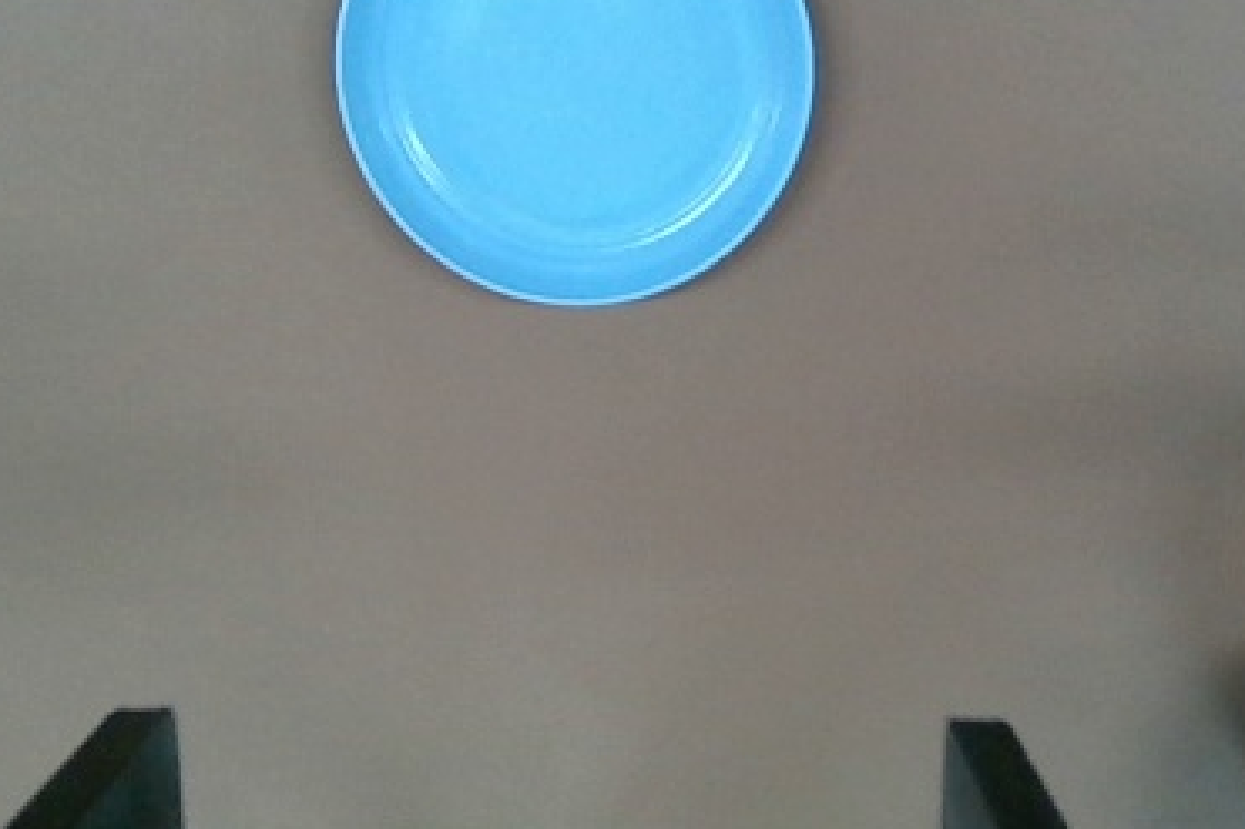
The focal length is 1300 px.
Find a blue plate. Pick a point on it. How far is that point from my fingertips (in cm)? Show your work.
Where the fingertips would meet: pixel (573, 750), depth ≈ 16.4 cm
Blue plate: pixel (572, 21), depth ≈ 54.8 cm
Ahead = object depth - fingertip depth = 54.8 - 16.4 = 38.4 cm
Right of the fingertips ≈ -2.6 cm
Down from the fingertips ≈ -16.7 cm
Distance = √(ahead² + right² + down²) = √(38.4² + (-2.6)² + (-16.7)²) = 42.0 cm
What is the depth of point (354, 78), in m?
0.548
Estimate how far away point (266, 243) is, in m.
0.588
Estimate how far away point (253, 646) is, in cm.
64.3
